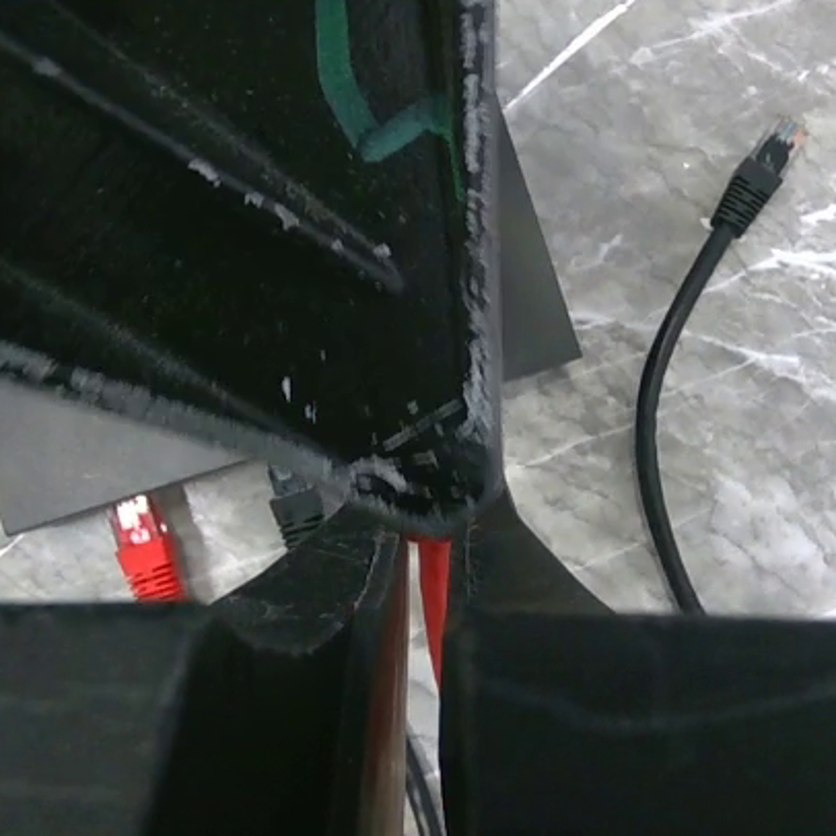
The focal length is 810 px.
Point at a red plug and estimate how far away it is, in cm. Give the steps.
Position in the image: (147, 546)
Edges: (118, 557), (174, 544)
Apparent size = √((174 − 118)² + (557 − 544)²) = 57 px
Physical size ≈ 1.5 cm
Distance = focal length × physical size / apparent size = 810 × 1.5 / 57 = 21.3 cm
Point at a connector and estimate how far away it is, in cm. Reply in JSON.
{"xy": [760, 171], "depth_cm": 24.9}
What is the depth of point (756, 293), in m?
0.25
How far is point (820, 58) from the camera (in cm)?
25.9
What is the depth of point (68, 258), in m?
0.07
